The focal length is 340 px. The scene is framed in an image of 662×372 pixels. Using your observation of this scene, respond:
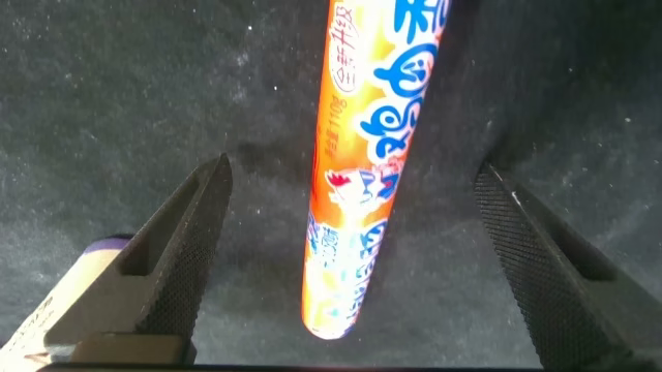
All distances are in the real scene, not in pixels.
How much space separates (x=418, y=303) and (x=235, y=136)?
121 millimetres

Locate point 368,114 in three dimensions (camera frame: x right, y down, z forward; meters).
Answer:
(0.010, -0.019, 0.085)

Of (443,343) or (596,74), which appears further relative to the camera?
(443,343)

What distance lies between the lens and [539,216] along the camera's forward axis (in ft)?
0.31

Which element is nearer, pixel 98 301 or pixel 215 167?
pixel 98 301

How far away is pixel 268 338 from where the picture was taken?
215mm

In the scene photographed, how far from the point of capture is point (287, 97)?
0.11 m

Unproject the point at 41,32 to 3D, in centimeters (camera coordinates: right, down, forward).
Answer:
(-8.8, -4.8, 10.2)

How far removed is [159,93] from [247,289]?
4.43 inches

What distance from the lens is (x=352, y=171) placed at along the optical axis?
0.10 metres

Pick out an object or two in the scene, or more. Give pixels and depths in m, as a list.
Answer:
- sausage (372, 154): 0.092 m

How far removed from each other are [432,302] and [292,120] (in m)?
0.12

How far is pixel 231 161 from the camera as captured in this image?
0.422 feet

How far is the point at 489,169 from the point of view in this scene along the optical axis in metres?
0.11

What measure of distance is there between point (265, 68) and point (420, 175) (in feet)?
0.21

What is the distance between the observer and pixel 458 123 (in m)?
0.11

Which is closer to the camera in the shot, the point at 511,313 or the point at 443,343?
the point at 511,313

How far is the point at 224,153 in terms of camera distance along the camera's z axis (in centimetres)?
12.6
